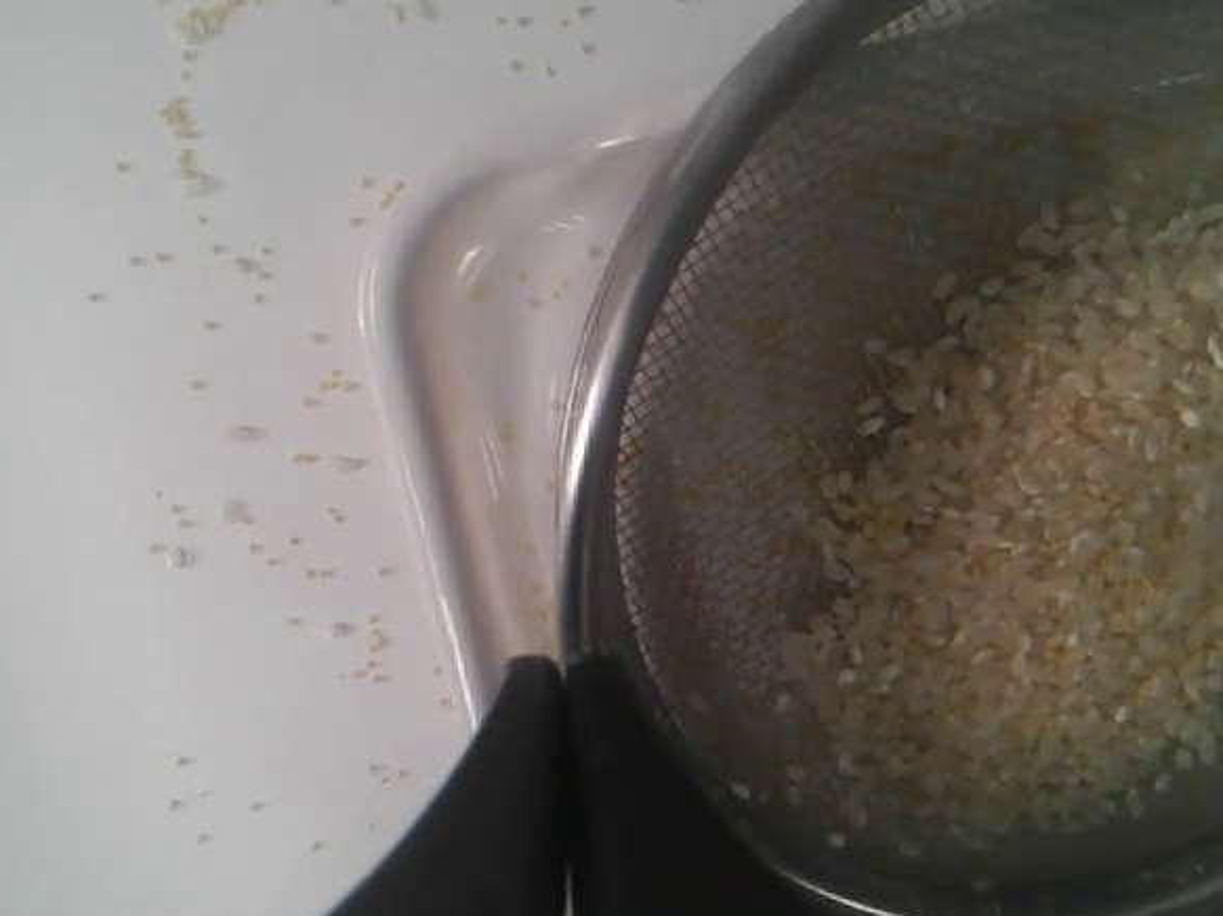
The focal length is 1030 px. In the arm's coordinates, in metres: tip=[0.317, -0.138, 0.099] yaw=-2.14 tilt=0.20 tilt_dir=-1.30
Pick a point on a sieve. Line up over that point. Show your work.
Sieve: pixel (875, 156)
Spot straight below the gripper: (502, 546)
Offset right in the image ≈ 0.062 m
Offset up in the image ≈ 0.070 m
Image right, in the arm's axes = (cos(yaw), sin(yaw)) = (cos(-2.14), sin(-2.14)) = (-0.539, -0.842)
Image up, in the arm's axes = (-sin(yaw), cos(yaw)) = (0.842, -0.539)
Move = offset right × image right + offset up × image up = 0.062 × (-0.539, -0.842) + 0.070 × (0.842, -0.539) = (0.026, -0.090) m
Goal = tip + move = (0.317, -0.138) + (0.026, -0.090) = (0.343, -0.228) m
Length of the move = √(0.026² + (-0.090)²) = 0.094 m
Lined up before the move (within 0.02 m)? 0.094 ≥ 0.02, so no
